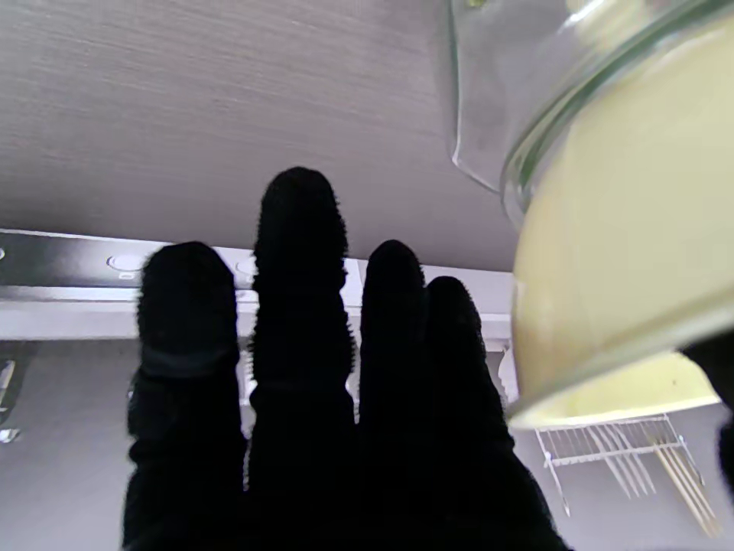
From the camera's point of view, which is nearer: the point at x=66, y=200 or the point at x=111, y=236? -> the point at x=66, y=200
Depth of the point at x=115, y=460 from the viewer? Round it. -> around 28cm
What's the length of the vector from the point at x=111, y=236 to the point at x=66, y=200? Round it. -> around 6cm
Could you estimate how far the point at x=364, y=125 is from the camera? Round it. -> around 27cm
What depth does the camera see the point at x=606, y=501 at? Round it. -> around 37cm
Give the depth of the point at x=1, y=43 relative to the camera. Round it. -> around 20cm
